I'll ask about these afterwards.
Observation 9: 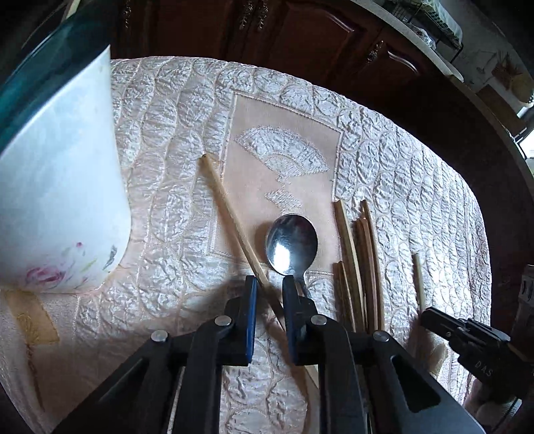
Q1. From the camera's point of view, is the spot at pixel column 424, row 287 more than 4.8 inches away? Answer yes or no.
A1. yes

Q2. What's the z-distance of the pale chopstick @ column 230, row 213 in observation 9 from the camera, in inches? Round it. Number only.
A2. 5

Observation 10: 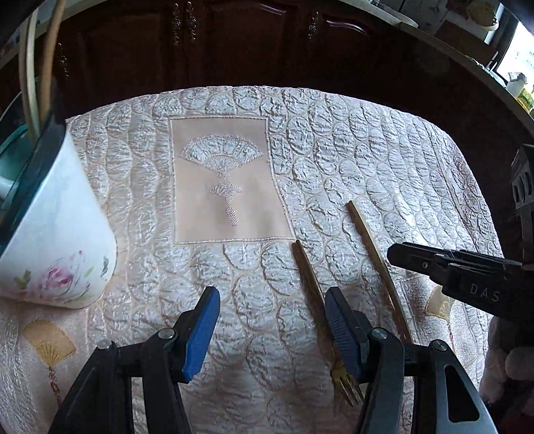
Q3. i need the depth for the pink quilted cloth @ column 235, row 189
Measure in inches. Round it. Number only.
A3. 8

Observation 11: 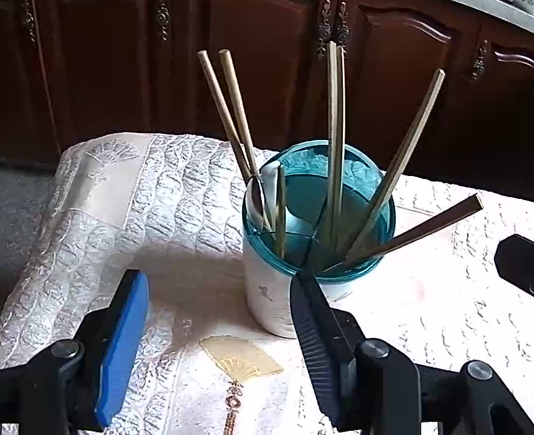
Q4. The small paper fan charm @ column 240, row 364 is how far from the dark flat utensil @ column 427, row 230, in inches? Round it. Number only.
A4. 7

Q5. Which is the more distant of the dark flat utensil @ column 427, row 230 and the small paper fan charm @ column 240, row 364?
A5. small paper fan charm

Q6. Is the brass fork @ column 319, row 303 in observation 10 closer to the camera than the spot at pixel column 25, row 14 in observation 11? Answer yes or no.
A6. yes

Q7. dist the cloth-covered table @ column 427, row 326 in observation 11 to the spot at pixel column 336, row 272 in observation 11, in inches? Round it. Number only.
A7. 7

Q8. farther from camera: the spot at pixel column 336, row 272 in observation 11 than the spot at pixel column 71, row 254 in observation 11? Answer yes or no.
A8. no

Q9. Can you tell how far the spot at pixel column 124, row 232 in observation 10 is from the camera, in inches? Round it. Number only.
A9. 6

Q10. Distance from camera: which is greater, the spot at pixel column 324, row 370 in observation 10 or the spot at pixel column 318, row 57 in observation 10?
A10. spot at pixel column 318, row 57 in observation 10

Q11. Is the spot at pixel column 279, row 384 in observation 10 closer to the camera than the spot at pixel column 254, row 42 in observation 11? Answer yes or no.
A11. yes

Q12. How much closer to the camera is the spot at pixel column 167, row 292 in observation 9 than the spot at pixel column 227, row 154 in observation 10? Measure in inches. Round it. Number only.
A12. 4

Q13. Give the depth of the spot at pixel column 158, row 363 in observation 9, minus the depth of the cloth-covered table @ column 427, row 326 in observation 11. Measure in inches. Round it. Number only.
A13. -12

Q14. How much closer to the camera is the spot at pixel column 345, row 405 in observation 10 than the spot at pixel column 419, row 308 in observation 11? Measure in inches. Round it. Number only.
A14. 10

